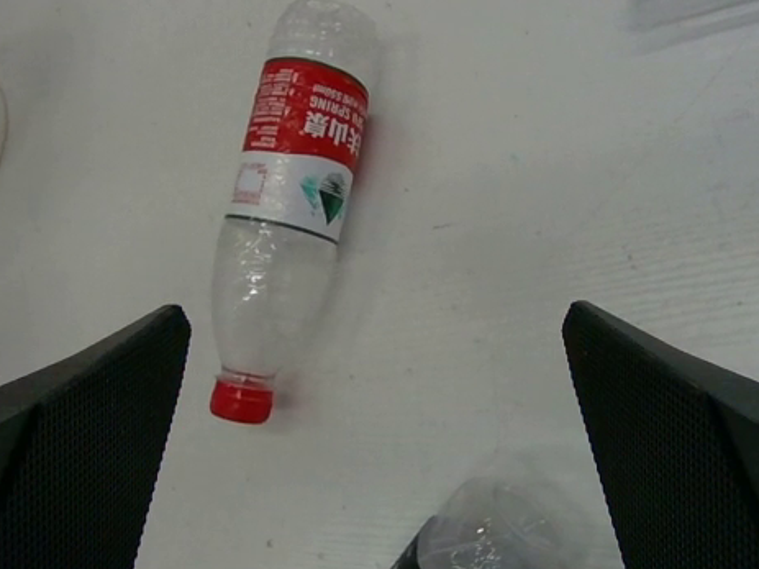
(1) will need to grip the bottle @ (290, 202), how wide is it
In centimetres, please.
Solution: 5.8
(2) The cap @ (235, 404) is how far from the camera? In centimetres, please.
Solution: 32.4
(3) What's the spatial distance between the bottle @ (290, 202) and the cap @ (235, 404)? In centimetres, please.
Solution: 10.5
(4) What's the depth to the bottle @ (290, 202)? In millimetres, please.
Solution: 321
